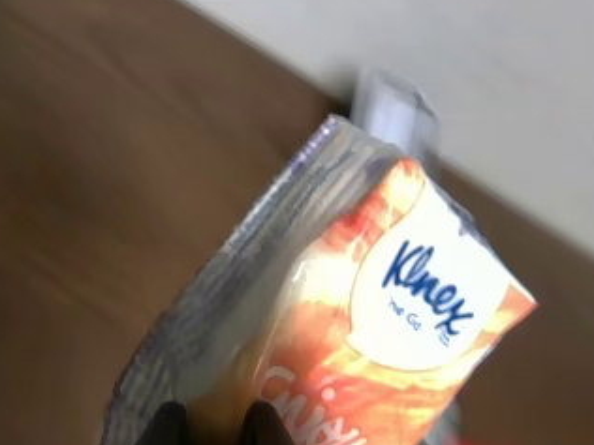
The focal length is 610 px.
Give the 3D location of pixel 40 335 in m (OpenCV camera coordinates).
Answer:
(-0.184, 0.081, 0.416)

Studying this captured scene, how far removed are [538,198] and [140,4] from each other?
0.52m

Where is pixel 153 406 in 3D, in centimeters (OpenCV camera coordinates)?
(-2.4, 3.1, 9.9)

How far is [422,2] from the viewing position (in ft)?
1.88

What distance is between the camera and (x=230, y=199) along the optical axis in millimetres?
570

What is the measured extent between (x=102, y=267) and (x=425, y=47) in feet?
1.23

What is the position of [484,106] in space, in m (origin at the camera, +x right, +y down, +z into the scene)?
(0.191, -0.122, 0.671)

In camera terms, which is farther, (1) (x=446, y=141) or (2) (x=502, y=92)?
(1) (x=446, y=141)

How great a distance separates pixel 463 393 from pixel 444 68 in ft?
1.07

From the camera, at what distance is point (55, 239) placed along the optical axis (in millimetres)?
452

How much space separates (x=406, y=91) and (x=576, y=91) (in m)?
0.16

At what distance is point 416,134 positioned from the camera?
639 mm

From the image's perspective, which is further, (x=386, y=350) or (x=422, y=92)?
(x=422, y=92)

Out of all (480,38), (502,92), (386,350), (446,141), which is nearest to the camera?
(386,350)

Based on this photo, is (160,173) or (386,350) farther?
(160,173)

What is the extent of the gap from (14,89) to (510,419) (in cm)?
58.5

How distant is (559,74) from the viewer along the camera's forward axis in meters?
0.63

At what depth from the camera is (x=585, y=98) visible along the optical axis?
651 mm

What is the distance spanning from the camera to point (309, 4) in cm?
58.4

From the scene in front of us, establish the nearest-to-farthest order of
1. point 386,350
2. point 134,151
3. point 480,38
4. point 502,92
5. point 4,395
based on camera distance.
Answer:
point 386,350, point 4,395, point 134,151, point 480,38, point 502,92

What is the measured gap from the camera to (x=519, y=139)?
0.71 meters

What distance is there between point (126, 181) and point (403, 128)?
0.929 feet

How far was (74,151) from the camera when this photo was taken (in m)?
0.49
